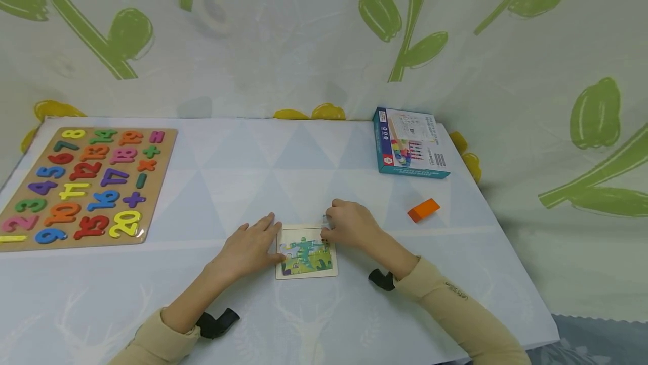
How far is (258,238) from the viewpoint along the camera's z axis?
368 millimetres

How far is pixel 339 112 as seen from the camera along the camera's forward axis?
649mm

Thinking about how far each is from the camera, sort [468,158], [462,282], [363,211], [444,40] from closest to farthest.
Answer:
[363,211] → [462,282] → [444,40] → [468,158]

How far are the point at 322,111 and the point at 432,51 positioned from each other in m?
0.29

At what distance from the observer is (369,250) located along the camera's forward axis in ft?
1.19

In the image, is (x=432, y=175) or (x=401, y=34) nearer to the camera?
(x=401, y=34)

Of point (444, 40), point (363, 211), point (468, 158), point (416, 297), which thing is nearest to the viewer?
point (416, 297)

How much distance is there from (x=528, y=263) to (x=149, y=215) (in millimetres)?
770

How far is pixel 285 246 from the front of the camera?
0.44m

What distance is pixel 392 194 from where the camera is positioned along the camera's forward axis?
21.55 inches

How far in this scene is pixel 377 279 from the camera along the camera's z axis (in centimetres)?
40.5

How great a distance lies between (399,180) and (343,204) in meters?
0.21

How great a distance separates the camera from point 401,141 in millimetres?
594

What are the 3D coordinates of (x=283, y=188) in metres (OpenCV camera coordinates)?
(-0.093, 0.016, 0.518)

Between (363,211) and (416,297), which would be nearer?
(416,297)

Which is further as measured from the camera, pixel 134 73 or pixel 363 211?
pixel 134 73

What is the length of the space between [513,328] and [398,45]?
2.124ft

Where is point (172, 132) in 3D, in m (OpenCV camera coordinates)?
(-0.358, -0.127, 0.555)

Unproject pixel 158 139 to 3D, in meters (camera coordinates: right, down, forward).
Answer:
(-0.377, -0.106, 0.535)

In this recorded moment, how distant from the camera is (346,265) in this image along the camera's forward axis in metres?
0.44

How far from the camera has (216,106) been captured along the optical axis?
57.8cm

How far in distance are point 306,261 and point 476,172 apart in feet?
1.60

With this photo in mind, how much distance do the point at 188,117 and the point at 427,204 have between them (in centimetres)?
61.3
